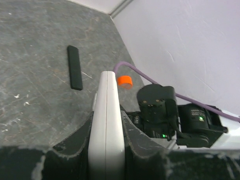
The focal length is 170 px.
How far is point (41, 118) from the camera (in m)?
0.382
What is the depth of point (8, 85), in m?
0.358
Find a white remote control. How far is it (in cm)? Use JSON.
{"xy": [106, 89], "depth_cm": 13.3}
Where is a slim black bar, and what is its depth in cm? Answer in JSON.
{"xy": [75, 73], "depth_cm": 50.8}
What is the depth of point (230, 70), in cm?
65.7
